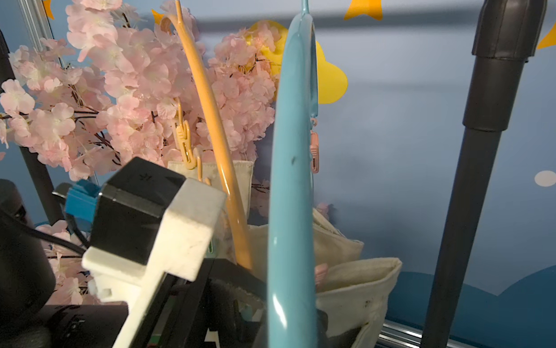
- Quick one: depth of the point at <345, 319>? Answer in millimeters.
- Around 286 mm.
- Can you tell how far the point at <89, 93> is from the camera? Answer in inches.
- Around 18.2 in.
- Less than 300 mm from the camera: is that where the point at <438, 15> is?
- No.
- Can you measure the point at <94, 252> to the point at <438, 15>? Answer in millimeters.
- Around 466 mm.
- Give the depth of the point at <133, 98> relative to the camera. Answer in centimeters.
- Around 36.4 cm.
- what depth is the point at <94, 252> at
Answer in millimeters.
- Around 146 mm.
